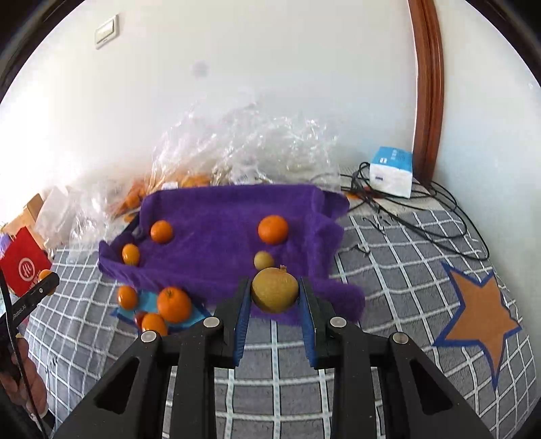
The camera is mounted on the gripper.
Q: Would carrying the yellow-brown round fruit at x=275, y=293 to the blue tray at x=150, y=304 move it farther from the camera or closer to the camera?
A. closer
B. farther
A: B.
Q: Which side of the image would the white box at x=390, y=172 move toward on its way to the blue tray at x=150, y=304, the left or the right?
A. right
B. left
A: B.
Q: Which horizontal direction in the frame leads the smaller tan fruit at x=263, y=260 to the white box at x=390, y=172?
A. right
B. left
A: A.
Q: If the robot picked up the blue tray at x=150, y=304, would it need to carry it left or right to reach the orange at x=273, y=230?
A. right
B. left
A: A.
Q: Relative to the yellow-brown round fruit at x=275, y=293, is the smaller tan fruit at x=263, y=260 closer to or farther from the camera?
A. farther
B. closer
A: A.
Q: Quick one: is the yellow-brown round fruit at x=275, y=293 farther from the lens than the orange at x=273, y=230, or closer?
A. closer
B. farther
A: A.
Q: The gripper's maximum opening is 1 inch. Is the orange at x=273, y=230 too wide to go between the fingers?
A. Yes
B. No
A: A.
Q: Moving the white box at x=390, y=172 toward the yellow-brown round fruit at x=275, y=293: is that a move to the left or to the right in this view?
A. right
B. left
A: B.
